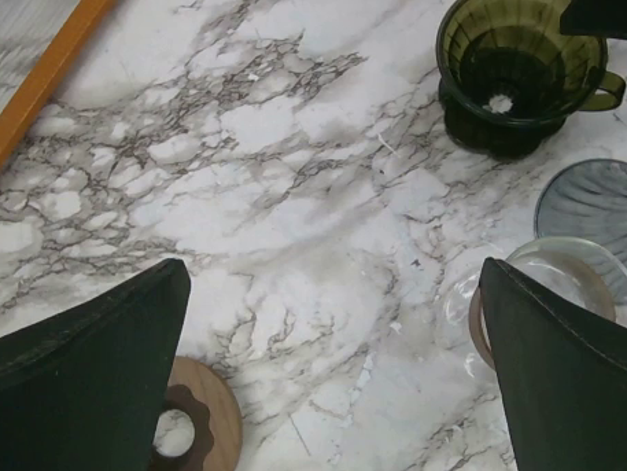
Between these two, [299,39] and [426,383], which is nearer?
[426,383]

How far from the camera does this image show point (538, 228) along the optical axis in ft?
1.24

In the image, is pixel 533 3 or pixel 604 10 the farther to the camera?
pixel 533 3

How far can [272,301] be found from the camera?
0.39 metres

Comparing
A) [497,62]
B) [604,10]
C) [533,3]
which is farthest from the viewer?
[497,62]

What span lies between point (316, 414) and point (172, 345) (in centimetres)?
24.7

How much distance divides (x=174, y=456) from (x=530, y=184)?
12.30 inches

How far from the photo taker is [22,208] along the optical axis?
42.4 cm

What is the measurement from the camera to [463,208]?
1.276 ft

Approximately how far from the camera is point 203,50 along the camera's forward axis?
1.439 ft

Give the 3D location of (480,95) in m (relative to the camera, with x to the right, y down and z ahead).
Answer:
(0.127, -0.106, 0.394)

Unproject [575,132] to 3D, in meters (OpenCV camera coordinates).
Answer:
(0.201, -0.079, 0.393)

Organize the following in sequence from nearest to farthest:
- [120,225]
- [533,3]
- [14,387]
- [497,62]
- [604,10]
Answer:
[14,387]
[604,10]
[533,3]
[497,62]
[120,225]

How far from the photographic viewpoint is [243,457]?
1.211ft

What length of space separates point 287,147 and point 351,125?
5.2 centimetres

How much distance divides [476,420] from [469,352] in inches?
1.75

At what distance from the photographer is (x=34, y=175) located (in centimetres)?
42.9

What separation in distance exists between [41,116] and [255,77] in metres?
0.17

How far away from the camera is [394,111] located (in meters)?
0.41

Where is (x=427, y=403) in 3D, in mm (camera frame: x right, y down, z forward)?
(77, 113, 363)

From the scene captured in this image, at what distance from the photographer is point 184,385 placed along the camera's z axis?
35.7cm

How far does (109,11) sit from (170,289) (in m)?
0.40
